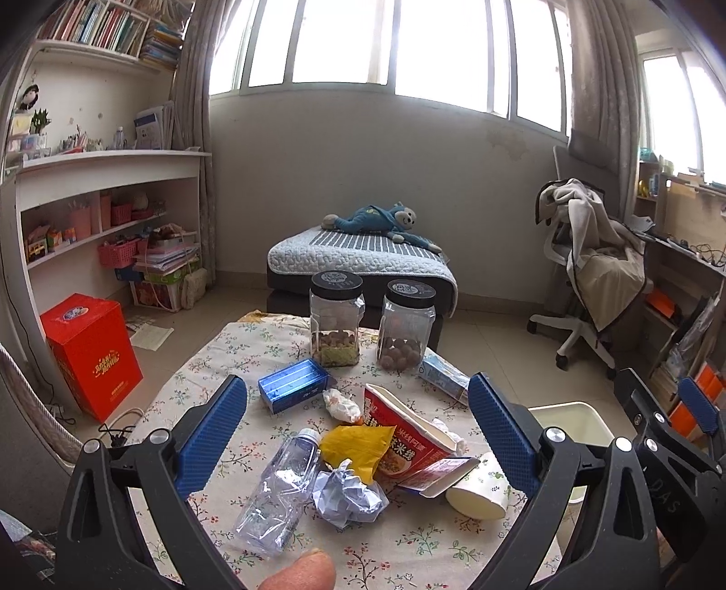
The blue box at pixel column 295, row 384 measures 63 millimeters across.
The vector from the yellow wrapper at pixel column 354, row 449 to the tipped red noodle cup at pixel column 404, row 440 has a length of 61 millimeters.
